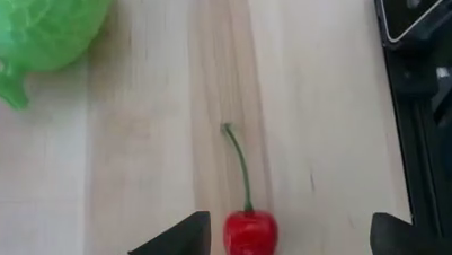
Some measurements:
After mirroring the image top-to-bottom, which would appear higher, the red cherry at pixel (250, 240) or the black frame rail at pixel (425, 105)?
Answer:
the red cherry
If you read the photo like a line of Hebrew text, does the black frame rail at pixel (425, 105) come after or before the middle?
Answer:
before
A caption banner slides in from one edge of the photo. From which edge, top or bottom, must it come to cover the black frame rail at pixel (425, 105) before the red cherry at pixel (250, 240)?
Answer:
top
